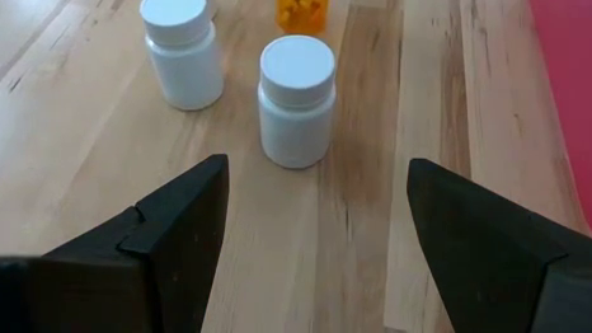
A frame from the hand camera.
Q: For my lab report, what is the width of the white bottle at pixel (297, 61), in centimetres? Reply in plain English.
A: Close to 4cm.
